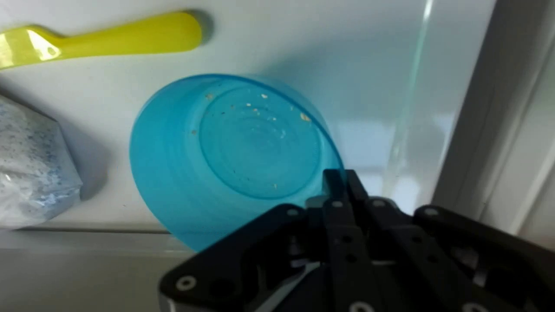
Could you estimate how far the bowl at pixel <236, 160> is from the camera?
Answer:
Looks like 204 mm.
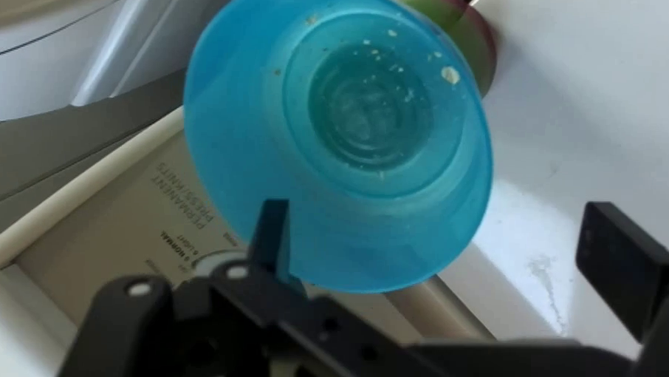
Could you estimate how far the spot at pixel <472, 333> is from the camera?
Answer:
Looks like 389 mm.
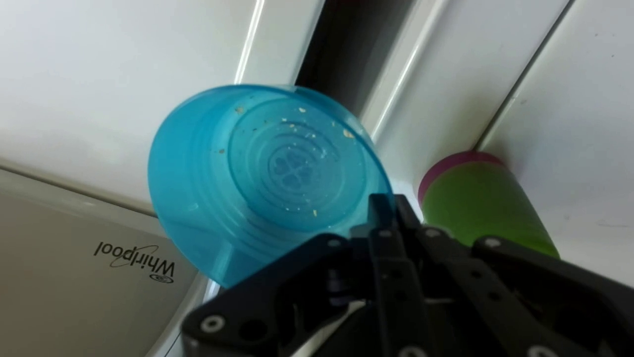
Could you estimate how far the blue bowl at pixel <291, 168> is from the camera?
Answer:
Looks like 200 mm.
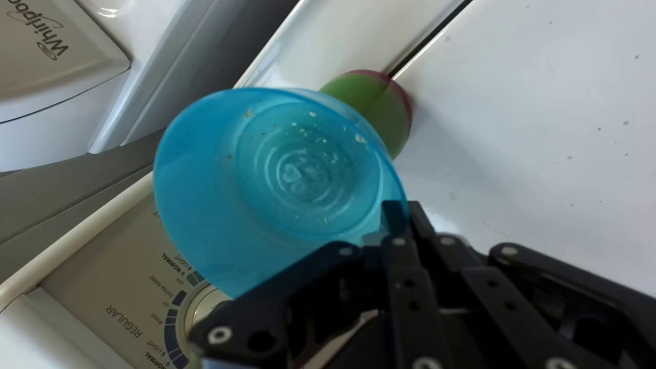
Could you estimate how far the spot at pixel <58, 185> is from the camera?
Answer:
Looks like 591 mm.
